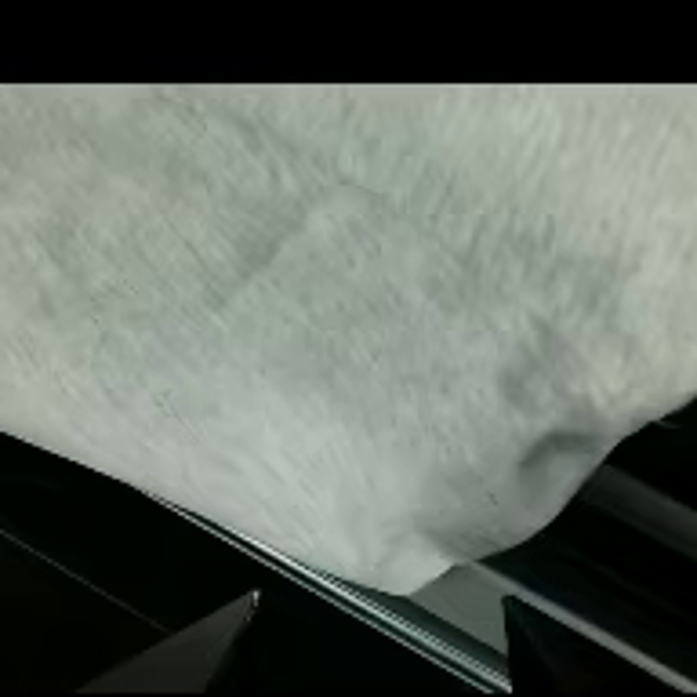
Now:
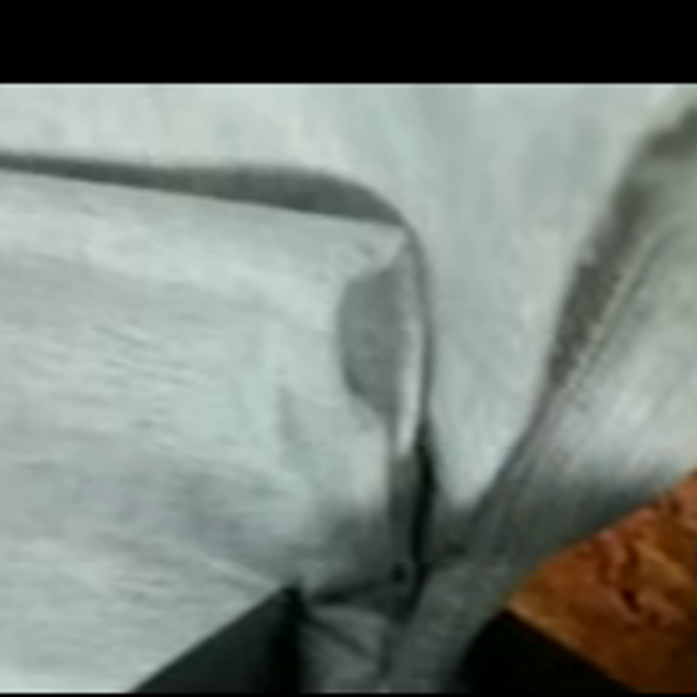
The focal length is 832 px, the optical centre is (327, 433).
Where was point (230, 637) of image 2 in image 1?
on the gripper
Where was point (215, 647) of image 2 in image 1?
on the gripper
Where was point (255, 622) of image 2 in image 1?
on the gripper
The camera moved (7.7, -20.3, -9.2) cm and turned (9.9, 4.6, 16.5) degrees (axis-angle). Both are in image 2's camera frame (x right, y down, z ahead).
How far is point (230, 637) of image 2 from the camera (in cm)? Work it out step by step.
Same point in image 1: it moves with the camera, so can't triangulate
Depth: about 13.5 cm
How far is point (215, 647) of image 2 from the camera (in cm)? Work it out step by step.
Same point in image 1: it moves with the camera, so can't triangulate
Depth: about 13.0 cm
